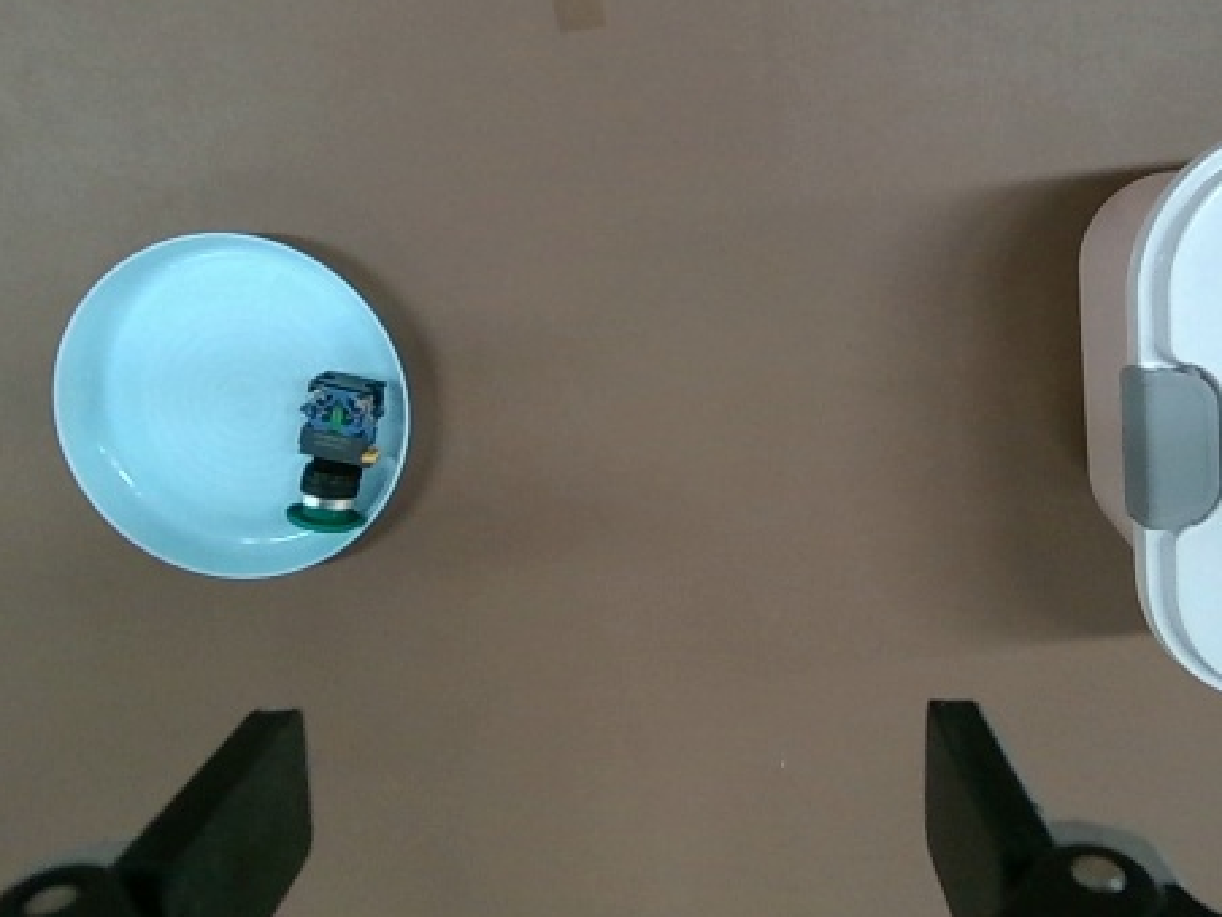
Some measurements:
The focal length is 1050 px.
<question>Check whether the width of the blue plate at (171, 412) is under 30 centimeters.</question>
<answer>yep</answer>
<question>Which is farther out, the grey clip at (1166, 439) or the blue plate at (171, 412)?</question>
<answer>the blue plate</answer>
<question>What is the true 3D distance from the grey clip at (1166, 439) to the blue plate at (171, 412)?</question>
<answer>Estimated: 48.8 centimeters.</answer>
